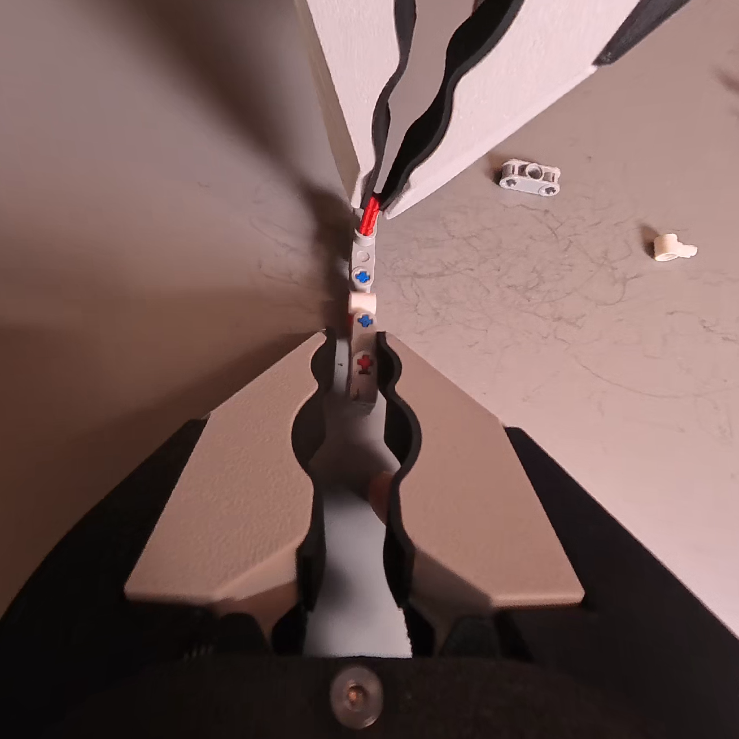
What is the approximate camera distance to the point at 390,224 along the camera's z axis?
170 mm

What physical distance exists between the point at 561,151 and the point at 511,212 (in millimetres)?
36

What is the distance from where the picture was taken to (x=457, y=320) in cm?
16.7

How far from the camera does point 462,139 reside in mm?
104

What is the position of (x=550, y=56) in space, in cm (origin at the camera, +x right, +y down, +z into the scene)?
(3.4, -5.9, 8.7)

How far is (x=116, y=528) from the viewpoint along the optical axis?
2.79 inches

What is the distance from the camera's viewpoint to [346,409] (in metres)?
0.155

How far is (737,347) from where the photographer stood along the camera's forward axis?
183 mm

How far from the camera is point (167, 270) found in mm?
154

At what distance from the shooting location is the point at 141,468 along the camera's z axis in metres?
0.082

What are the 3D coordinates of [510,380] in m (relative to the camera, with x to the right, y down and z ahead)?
(0.051, 0.004, 0.166)

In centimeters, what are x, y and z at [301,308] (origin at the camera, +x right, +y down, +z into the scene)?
(-2.4, -2.1, 15.9)

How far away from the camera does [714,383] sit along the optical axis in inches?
7.03
